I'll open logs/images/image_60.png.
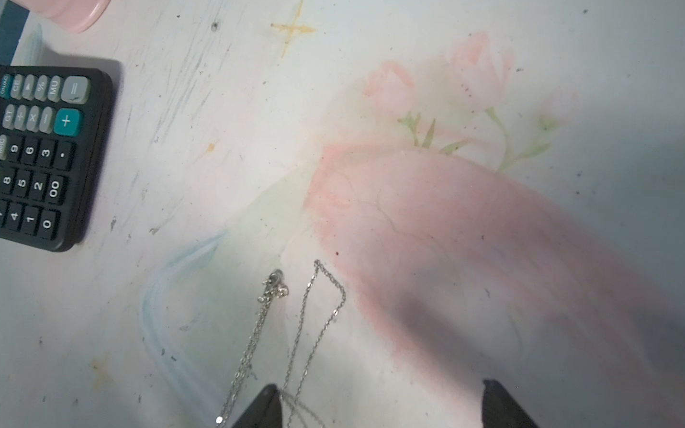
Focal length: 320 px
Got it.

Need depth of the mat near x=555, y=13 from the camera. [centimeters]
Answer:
11.1 cm.
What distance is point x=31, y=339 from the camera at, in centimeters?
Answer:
25.2 cm.
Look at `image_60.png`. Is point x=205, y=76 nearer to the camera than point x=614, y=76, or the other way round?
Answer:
Point x=614, y=76.
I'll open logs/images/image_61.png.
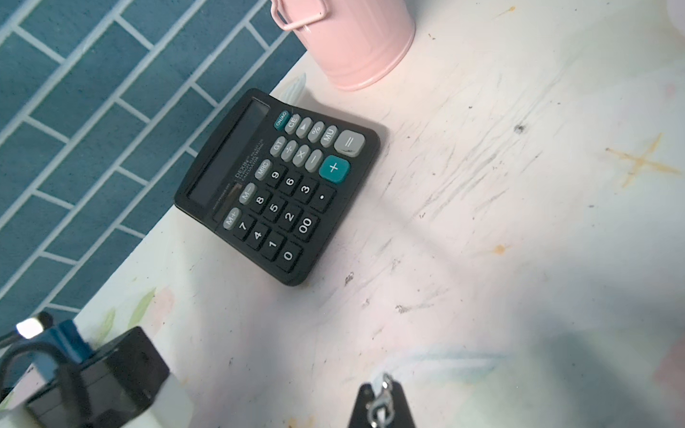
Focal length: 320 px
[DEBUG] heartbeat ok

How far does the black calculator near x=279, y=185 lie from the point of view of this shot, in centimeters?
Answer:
24.6 cm.
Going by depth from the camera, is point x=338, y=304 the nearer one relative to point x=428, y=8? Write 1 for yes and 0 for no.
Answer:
1
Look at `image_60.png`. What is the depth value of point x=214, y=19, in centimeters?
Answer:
20.3 cm.
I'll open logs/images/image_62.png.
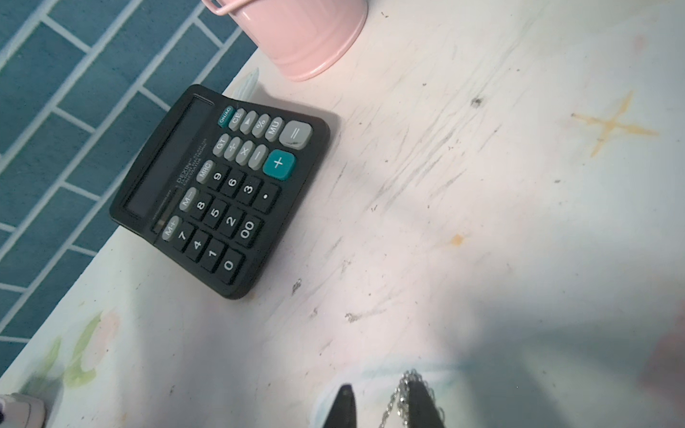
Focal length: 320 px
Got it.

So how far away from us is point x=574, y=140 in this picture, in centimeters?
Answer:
12.9 cm.
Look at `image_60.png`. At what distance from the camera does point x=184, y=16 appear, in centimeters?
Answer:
21.8 cm.
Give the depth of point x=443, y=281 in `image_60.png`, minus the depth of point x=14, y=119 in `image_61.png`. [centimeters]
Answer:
-21.4 cm.
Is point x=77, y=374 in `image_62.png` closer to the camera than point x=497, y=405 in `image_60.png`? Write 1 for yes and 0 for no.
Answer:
0
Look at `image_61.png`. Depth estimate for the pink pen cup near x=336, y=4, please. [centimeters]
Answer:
22.0 cm.
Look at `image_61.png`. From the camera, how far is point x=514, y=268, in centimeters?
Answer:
15.4 cm.
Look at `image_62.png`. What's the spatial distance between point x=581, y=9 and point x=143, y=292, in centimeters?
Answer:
33.9 cm.
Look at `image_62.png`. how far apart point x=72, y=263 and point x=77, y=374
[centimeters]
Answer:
18.6 cm.
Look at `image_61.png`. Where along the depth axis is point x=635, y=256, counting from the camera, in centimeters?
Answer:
12.9 cm.
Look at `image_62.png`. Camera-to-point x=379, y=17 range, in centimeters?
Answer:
24.6 cm.
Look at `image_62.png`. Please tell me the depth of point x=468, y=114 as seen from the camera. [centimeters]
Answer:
16.4 cm.
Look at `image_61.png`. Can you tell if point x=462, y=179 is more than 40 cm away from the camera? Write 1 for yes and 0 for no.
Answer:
0
